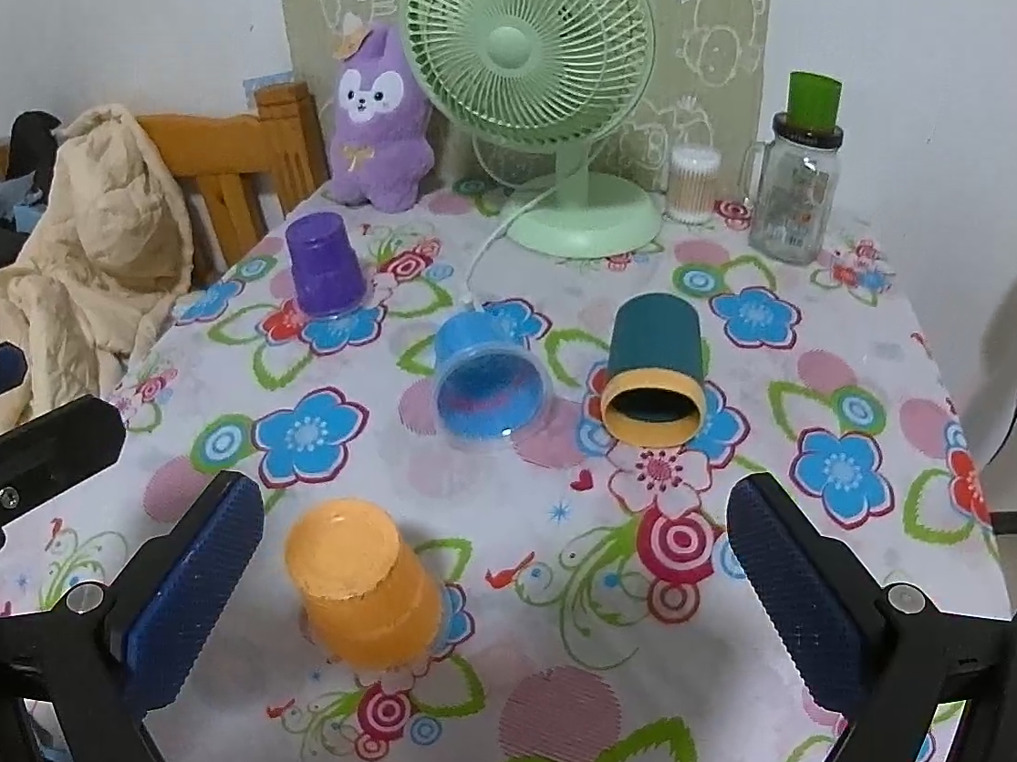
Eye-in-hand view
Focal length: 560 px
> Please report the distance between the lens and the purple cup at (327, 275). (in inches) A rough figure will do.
18 inches or so.
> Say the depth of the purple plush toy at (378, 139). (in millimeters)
609 millimeters or so.
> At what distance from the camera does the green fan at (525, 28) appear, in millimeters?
About 386 millimeters.
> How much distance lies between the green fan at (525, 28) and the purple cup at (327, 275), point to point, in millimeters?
About 261 millimeters apart.
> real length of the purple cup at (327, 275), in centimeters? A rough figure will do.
Roughly 9 centimeters.
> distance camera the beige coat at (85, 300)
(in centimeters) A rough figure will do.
About 63 centimeters from the camera.
